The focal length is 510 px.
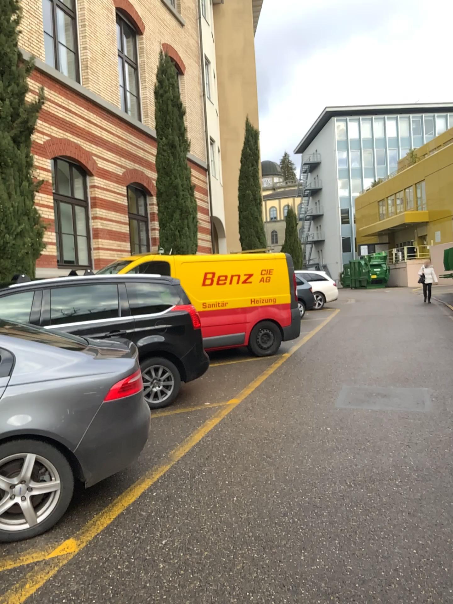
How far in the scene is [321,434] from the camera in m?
4.42

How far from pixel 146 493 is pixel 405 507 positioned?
173 centimetres

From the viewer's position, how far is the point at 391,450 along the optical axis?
159 inches

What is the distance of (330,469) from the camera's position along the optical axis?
3.78 meters

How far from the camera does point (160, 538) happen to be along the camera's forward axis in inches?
116

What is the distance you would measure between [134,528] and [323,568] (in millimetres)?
1153

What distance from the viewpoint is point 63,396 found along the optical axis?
3205 mm

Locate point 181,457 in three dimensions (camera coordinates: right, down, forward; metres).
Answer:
(-0.36, 1.33, 4.12)

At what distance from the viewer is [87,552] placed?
2846 mm

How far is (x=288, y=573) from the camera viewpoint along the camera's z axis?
2.58 meters

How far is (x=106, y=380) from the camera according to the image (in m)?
3.40

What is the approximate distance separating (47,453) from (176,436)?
5.28ft

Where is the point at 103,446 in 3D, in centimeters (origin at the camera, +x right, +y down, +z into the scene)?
(-81, 100, 337)

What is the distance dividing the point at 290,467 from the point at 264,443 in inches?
19.2

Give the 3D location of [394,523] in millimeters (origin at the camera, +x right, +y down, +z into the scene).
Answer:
(1007, 1365, 3021)

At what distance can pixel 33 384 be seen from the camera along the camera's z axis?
10.3ft
